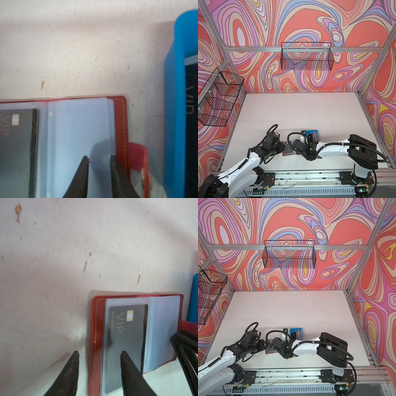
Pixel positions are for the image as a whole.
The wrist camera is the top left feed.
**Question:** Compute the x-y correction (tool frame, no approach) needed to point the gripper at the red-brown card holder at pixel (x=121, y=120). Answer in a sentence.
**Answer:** Adjust 2.3 cm to the right and 2.3 cm up.

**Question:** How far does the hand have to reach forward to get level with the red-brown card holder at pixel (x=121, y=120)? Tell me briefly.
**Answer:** 2.4 cm or so.

